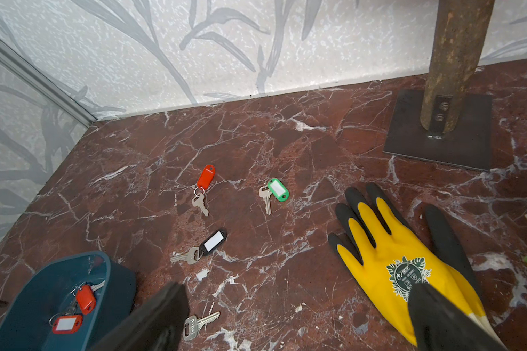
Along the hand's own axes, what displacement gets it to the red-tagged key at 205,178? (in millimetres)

Left 176 mm, then down 145 mm, then forward 320 mm.

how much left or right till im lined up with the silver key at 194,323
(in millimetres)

Left 140 mm.

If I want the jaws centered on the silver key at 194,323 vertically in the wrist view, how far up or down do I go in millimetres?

Down 242 mm.

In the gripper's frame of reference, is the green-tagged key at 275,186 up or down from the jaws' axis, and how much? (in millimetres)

Down 133 mm.

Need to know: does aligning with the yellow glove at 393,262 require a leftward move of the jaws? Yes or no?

No.

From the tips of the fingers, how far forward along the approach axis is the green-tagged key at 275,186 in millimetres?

280 mm.

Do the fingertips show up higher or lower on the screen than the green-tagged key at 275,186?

Lower.

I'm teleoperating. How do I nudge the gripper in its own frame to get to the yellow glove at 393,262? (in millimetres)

Right 111 mm, then down 135 mm, then forward 131 mm.

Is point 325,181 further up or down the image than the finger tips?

Up.

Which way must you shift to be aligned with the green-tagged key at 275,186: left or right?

Left.

